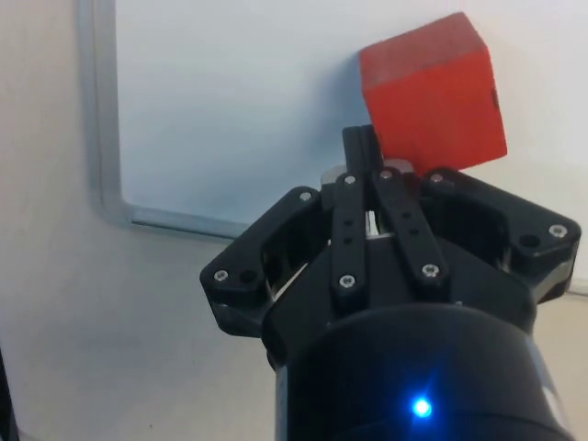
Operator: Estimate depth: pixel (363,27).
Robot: about 26.3 centimetres
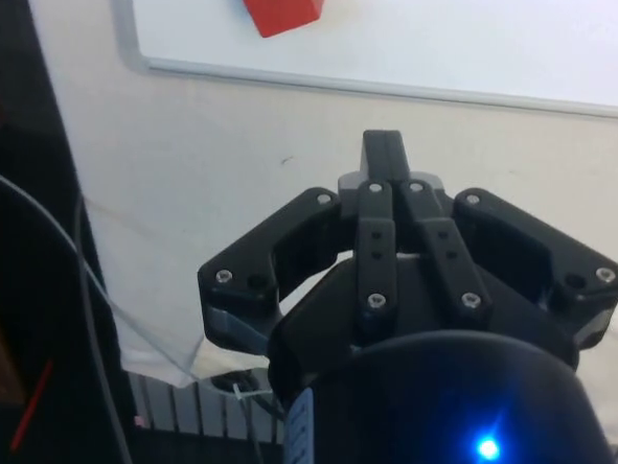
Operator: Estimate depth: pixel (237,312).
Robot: about 16.4 centimetres
